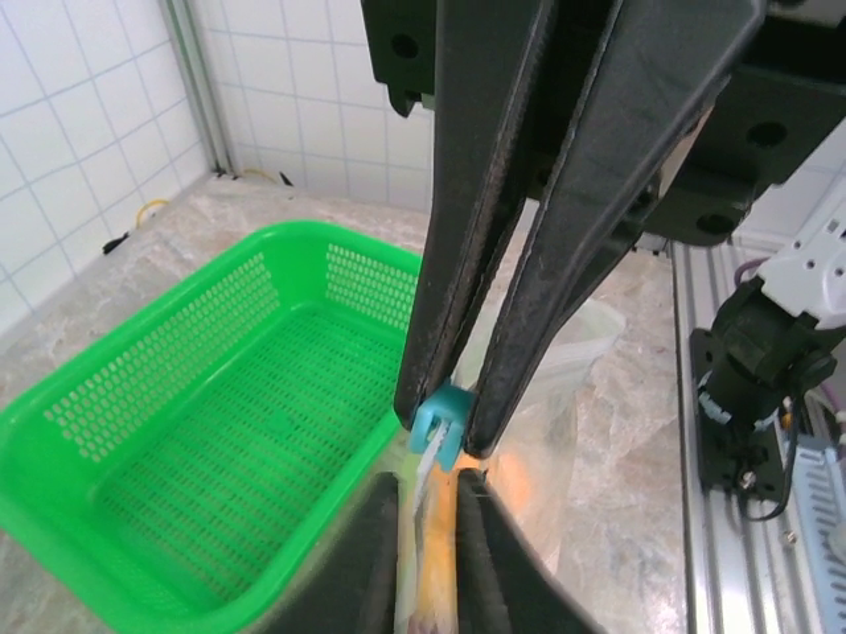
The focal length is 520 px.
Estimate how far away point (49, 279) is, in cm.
64.3
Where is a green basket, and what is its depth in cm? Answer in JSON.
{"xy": [180, 462], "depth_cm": 46.0}
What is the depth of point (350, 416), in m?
0.498
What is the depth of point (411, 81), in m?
0.137
